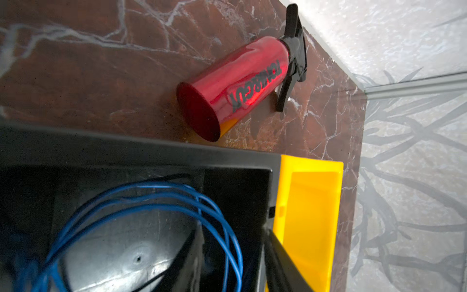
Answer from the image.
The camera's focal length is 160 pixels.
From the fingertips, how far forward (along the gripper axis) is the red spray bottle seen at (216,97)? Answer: About 4.9 cm.
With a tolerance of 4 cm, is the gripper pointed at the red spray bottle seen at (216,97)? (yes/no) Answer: No.
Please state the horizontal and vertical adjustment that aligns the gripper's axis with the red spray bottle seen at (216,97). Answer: Left 0.9 cm and up 6.5 cm.
